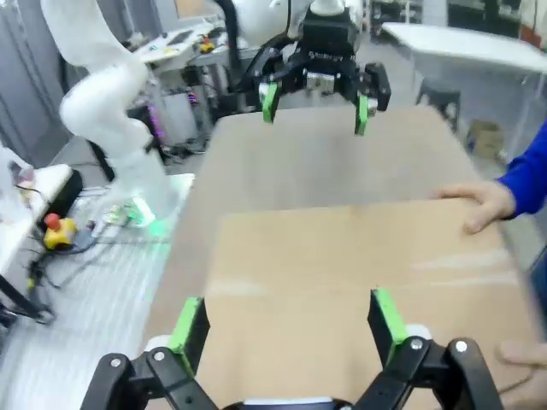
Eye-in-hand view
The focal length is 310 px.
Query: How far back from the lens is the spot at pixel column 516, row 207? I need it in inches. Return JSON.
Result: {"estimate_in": 13.0}
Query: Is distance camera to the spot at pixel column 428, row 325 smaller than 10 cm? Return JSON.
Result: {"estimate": false}
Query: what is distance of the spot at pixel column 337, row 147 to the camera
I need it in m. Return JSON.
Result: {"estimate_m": 0.643}
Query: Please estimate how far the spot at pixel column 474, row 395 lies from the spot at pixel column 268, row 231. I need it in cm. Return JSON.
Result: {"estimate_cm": 30.0}
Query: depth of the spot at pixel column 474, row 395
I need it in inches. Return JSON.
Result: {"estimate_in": 2.6}
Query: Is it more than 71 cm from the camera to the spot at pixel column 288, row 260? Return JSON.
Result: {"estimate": false}
